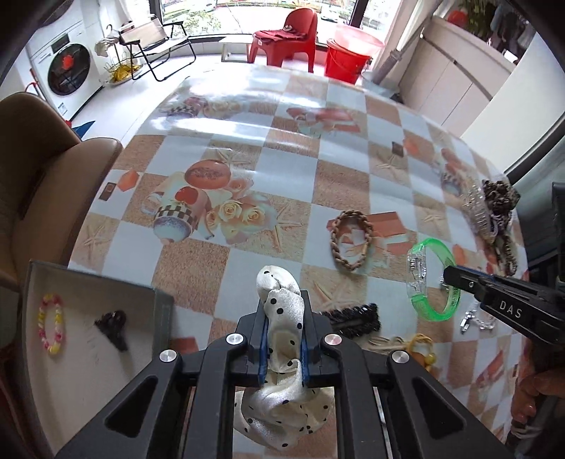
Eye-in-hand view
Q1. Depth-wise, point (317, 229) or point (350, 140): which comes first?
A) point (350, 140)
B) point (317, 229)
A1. B)

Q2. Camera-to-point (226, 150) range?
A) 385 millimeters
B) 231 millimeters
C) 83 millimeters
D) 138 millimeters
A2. B)

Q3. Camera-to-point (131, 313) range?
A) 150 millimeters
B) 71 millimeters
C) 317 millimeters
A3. A)

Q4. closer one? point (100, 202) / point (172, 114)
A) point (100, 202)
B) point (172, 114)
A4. A)

